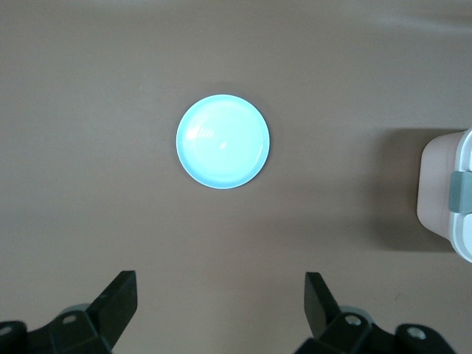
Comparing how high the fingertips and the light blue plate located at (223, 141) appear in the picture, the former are lower.
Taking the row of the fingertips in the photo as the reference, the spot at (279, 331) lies below it.
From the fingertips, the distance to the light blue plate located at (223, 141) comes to 439 millimeters.
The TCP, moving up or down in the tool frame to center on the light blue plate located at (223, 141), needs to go 102 millimeters up.
